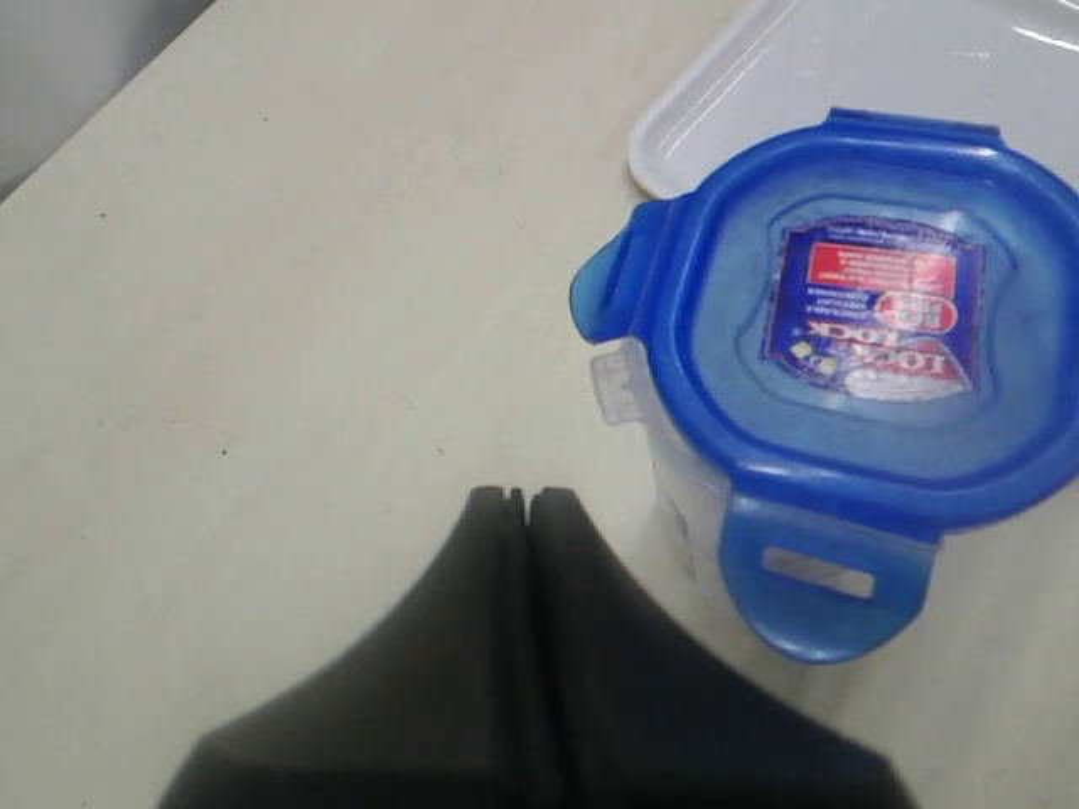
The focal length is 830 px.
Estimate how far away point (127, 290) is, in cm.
41.0
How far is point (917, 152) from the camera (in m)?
0.165
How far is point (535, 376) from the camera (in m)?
0.349
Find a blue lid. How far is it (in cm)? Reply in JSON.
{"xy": [852, 310], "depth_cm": 15.4}
